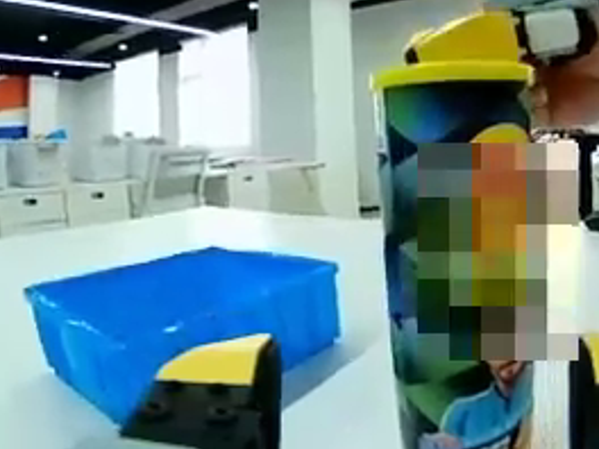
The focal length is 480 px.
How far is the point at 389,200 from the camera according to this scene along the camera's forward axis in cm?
18.1

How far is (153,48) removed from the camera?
6443mm

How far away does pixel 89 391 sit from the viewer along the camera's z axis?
30.5 cm

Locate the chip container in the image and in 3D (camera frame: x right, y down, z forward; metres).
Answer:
[461,311], at (0.058, 0.034, 0.168)

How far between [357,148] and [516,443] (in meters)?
5.174

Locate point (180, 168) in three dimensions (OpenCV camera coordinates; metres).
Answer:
(-0.734, -0.307, 2.858)

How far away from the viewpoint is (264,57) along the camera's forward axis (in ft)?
15.445

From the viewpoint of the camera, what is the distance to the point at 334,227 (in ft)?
3.141

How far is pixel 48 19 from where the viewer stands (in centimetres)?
525.7

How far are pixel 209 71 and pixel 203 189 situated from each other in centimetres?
340.8

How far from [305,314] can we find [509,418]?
22.0 centimetres

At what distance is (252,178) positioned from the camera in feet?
10.878

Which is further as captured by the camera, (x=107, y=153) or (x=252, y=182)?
(x=252, y=182)

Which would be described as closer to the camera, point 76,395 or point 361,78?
point 76,395

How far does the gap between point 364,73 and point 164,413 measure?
5538mm

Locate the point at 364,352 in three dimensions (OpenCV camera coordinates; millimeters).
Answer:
(50, 110, 398)

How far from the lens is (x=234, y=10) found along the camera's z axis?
5404mm

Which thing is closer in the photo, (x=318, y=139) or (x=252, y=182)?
(x=252, y=182)
